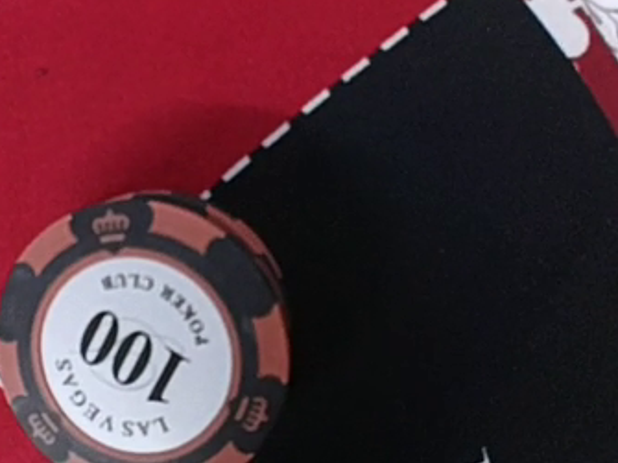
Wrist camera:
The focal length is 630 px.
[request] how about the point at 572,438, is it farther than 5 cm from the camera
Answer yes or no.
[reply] Yes
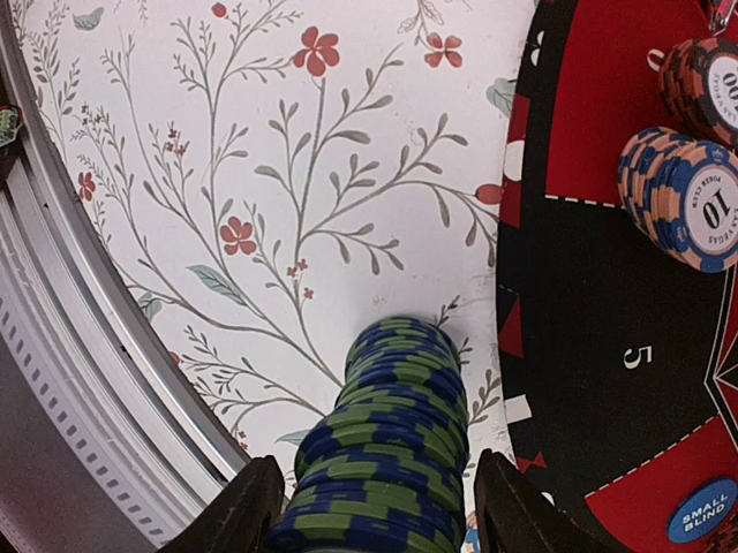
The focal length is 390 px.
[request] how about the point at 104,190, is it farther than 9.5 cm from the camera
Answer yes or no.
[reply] Yes
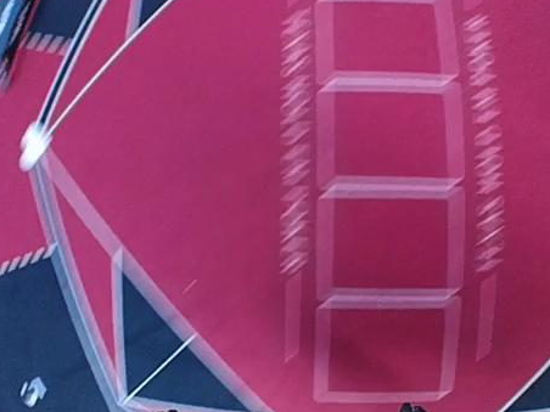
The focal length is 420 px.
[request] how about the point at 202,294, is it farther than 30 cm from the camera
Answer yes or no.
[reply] No
